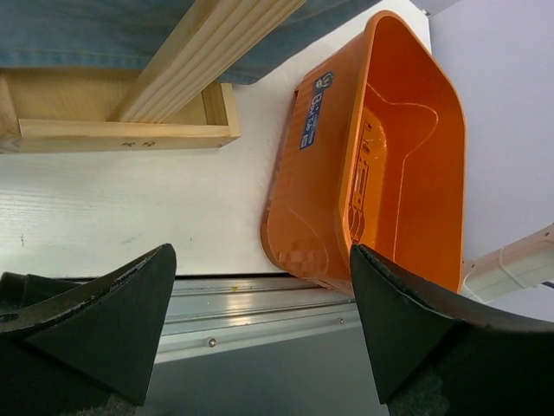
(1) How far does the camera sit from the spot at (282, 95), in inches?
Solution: I'd say 21.4in.
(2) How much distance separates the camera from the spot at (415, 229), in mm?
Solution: About 571mm from the camera.
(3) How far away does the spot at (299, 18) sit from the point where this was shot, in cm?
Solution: Close to 31.7cm.
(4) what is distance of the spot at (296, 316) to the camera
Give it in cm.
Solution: Close to 50.7cm.
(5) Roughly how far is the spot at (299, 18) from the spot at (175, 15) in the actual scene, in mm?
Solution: ~138mm
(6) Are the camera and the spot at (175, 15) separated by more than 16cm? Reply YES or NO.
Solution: YES.
